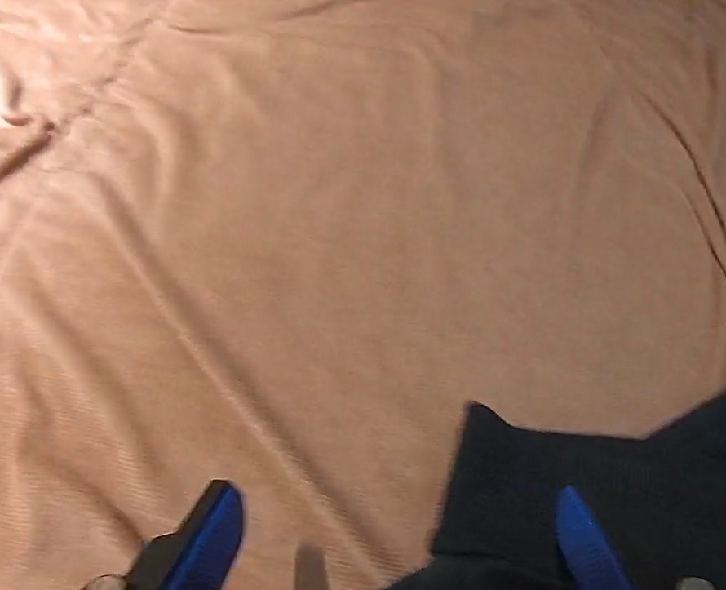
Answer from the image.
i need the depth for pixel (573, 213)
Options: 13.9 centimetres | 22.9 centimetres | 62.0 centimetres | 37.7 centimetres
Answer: 22.9 centimetres
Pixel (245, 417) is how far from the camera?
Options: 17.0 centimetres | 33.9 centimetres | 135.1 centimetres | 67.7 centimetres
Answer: 17.0 centimetres
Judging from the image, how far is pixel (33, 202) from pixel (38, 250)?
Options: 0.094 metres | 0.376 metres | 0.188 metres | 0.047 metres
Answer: 0.047 metres
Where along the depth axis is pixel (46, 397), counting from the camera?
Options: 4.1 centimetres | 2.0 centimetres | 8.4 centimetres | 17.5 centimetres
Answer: 17.5 centimetres
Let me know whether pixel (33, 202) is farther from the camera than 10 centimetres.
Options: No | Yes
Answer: Yes
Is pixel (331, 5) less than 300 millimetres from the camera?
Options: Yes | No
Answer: No
